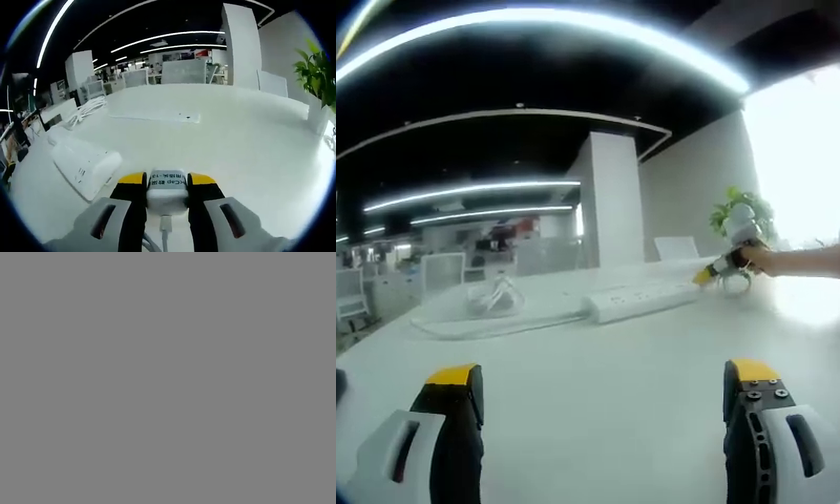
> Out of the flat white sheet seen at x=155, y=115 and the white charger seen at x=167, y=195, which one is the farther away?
flat white sheet
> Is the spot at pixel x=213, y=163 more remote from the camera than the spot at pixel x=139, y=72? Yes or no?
no
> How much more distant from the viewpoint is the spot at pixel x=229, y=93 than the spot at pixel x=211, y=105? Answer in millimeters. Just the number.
126
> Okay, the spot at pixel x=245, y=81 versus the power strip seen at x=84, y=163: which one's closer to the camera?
power strip seen at x=84, y=163
